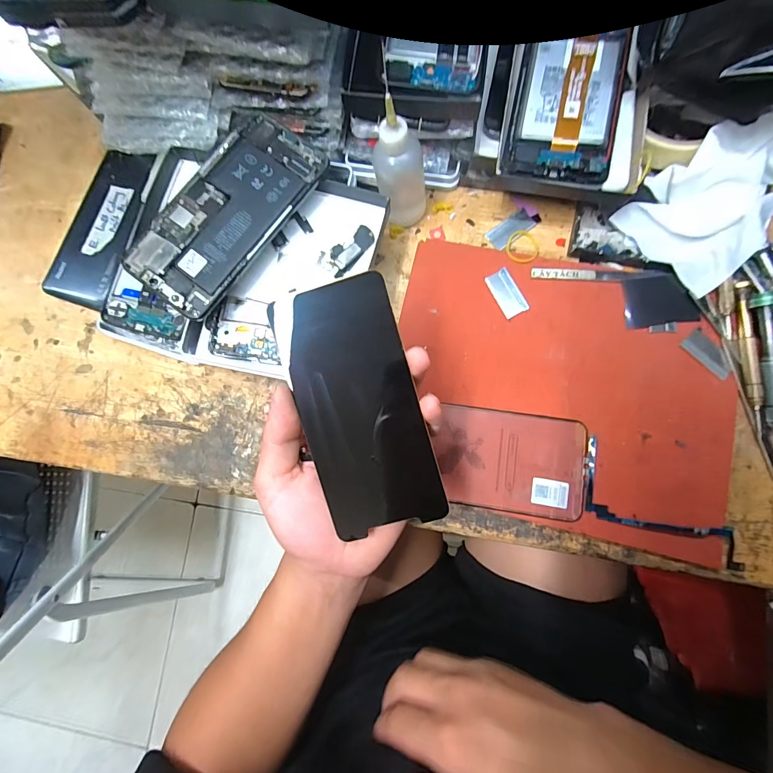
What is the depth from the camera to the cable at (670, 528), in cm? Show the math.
Edges: (583, 464), (738, 569)
Real size parallel to the image plane ≈ 13.1 cm
Apparent size = √((738 - 583)² + (569 - 464)²) = 187 px
Focal length ≈ 380 px
Distance = focal length × real size / apparent size = 380 × 13.1 / 187 = 26.6 cm
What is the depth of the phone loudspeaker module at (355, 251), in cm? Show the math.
Edges: (373, 232), (334, 276)
Real size parallel to the image plane ≈ 4.4 cm
Apparent size = √((373 - 334)² + (276 - 232)²) = 59 px
Distance = focal length × real size / apparent size = 380 × 4.4 / 59 = 28.3 cm
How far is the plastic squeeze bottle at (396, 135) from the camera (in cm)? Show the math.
Edges: (383, 40), (397, 226)
Real size parallel to the image plane ≈ 13.1 cm
Apparent size = √((397 - 383)² + (226 - 40)²) = 187 px
Distance = focal length × real size / apparent size = 380 × 13.1 / 187 = 26.6 cm
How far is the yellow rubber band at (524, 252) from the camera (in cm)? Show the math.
Edges: (504, 248), (539, 248)
Real size parallel to the image plane ≈ 2.8 cm
Apparent size = 539 - 504 = 35 px
Distance = focal length × real size / apparent size = 380 × 2.8 / 35 = 30.4 cm
